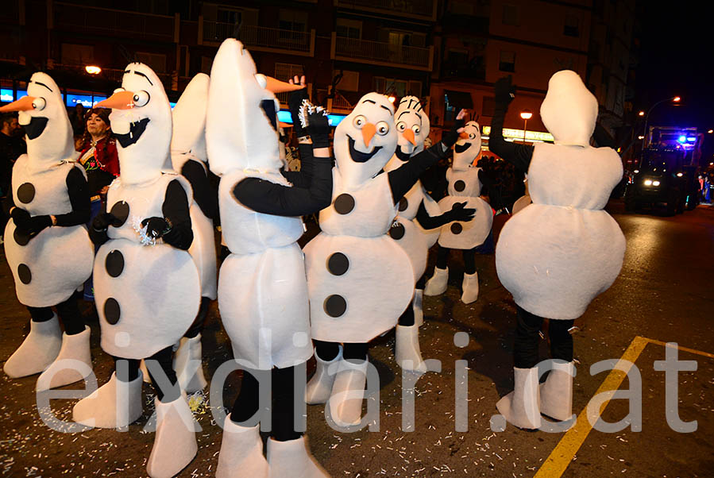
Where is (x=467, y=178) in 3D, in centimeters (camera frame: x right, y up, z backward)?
(128, 70, -555)

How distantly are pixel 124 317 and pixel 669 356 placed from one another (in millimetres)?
4344

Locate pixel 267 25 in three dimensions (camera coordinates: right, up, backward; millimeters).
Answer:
(-3942, 9400, -21020)

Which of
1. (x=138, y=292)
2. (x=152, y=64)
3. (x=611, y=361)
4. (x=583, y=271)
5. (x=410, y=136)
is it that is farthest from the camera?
(x=152, y=64)

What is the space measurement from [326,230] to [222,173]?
899 millimetres

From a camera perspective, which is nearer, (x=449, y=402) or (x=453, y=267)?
(x=449, y=402)

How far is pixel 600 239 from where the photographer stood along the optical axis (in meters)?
2.84

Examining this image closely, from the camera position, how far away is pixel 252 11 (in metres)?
20.9

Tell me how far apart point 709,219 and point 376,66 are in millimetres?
14529

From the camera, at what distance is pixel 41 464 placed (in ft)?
8.16

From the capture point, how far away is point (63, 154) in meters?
3.21

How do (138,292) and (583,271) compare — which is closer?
(138,292)

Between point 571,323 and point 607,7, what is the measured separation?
3369 centimetres

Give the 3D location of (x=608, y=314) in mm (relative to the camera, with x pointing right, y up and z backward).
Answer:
(2810, -838, -5337)

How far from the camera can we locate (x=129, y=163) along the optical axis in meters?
2.50

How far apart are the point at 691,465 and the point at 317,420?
2.16 meters

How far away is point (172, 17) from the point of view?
1960 centimetres

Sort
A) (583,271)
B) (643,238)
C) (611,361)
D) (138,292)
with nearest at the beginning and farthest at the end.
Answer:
(138,292) < (583,271) < (611,361) < (643,238)

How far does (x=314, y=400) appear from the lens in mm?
3188

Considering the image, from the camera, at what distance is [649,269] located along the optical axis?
7726 mm

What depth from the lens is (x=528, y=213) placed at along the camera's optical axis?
2.99 m

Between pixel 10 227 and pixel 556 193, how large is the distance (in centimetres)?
361
